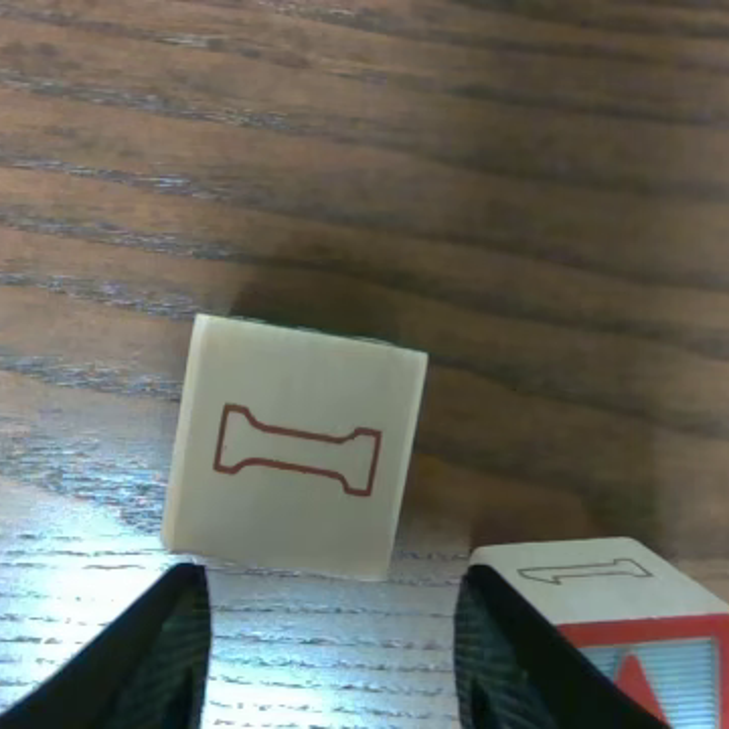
the plain wood block at pixel x=302, y=397 span across (mm): 28
range to the plain wood block at pixel x=302, y=397 (mm): 80
